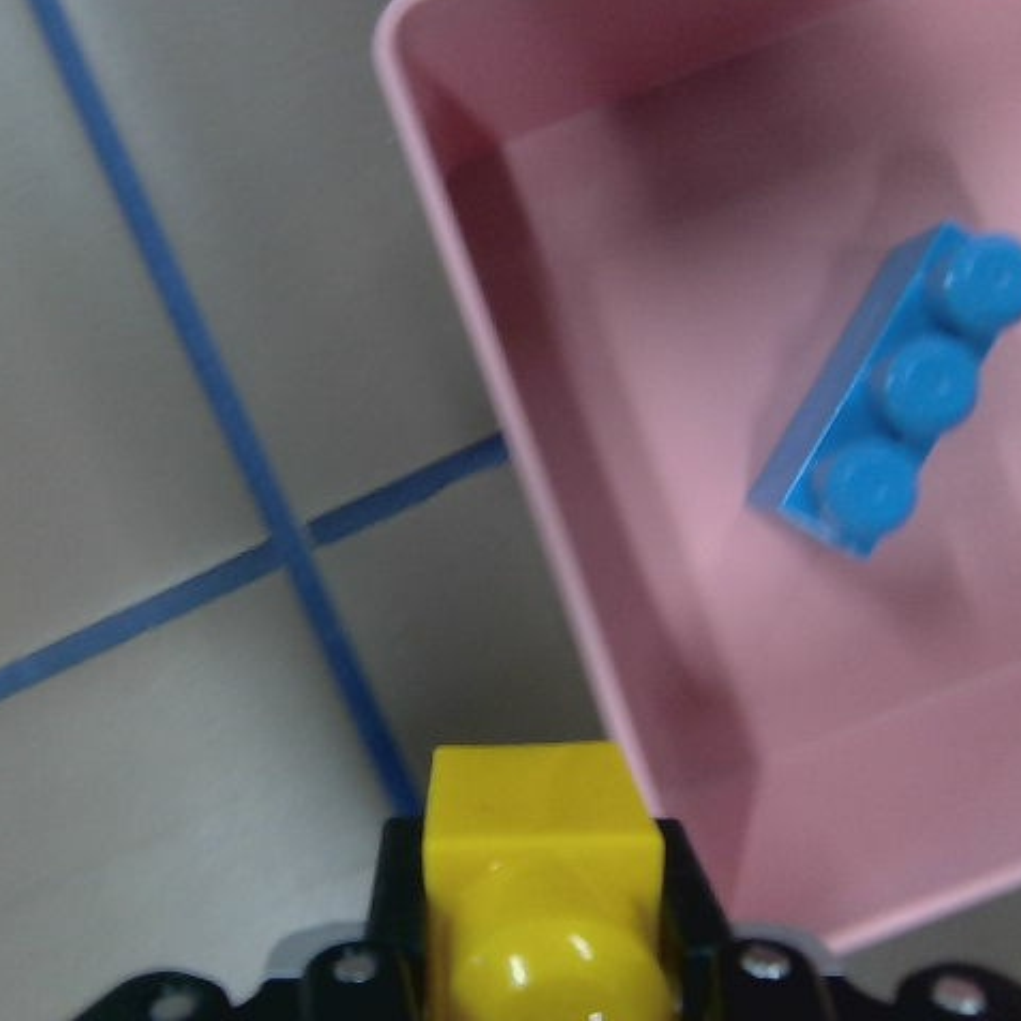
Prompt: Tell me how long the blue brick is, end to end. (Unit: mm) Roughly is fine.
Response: 92

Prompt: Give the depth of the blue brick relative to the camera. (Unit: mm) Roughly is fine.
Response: 264

